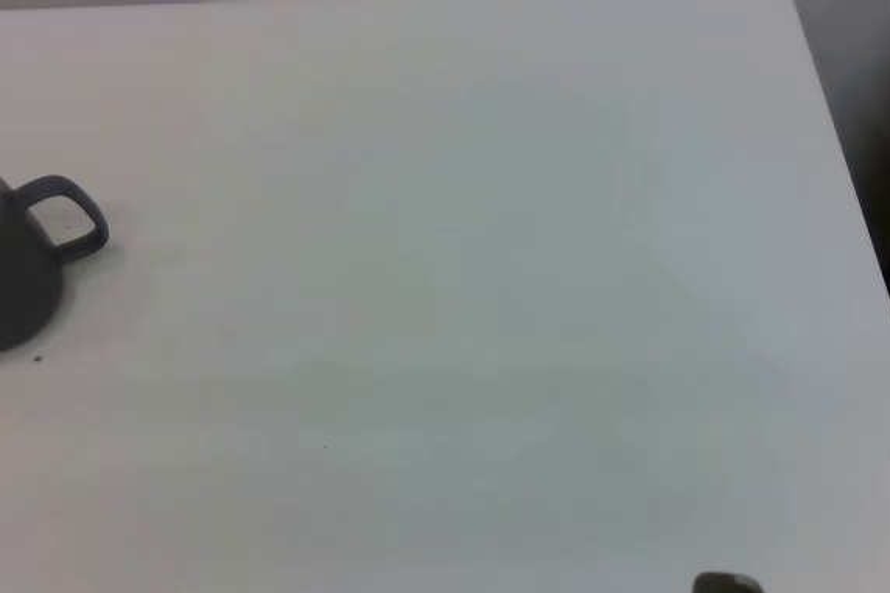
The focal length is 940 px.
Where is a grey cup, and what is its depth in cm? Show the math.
Location: (24, 274)
Endpoints: (54, 176), (54, 316)
Span in pixels = 316 - 176 = 140 px
True span ≈ 8.3 cm
Distance = focal length · true span / span in pixels = 940 · 8.3 / 140 = 55.7 cm
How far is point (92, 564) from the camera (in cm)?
49.3
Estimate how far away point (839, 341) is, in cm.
55.4
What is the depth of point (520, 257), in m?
0.591
